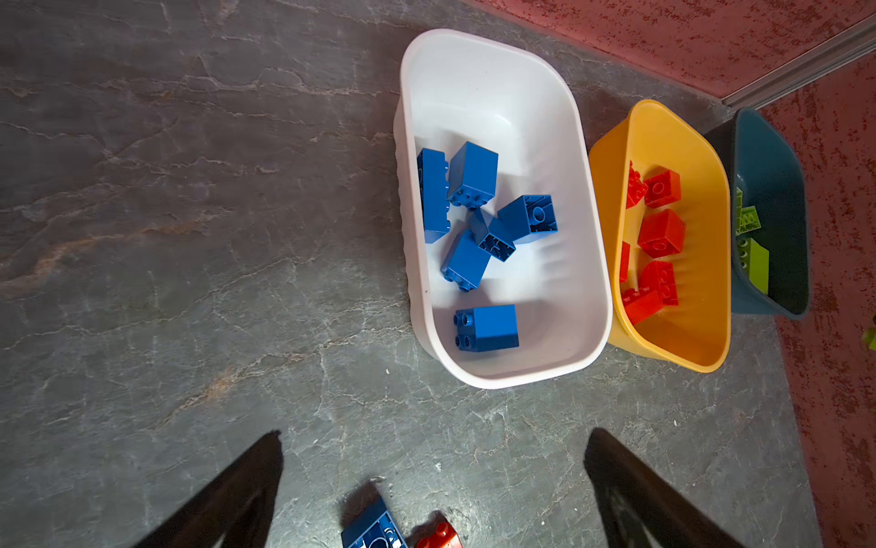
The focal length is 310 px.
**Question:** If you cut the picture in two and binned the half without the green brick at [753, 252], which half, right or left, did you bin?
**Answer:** left

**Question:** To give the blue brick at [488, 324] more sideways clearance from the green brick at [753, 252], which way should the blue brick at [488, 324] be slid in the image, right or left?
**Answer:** left

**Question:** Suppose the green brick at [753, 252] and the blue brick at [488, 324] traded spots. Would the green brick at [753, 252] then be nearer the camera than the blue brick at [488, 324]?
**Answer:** yes

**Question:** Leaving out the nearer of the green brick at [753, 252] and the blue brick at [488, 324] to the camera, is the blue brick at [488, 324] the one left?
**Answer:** no

